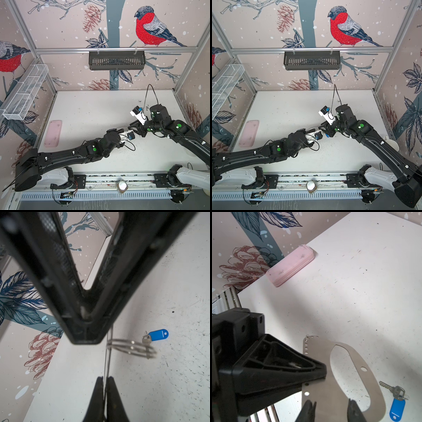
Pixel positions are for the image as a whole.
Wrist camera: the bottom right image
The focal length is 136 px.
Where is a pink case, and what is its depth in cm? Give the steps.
Position in the image: (290, 265)
Endpoints: (270, 281), (311, 248)
Size in pixels = sqrt((311 - 270)^2 + (281 - 248)^2) = 53 px
Actual size: about 20.6 cm
Depth = focal length * actual size / size in pixels = 136 * 20.6 / 53 = 52.9 cm
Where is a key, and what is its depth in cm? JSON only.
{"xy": [396, 391], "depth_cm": 29.3}
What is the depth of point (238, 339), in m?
0.12
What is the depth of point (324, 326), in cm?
41.0
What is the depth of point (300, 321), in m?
0.44
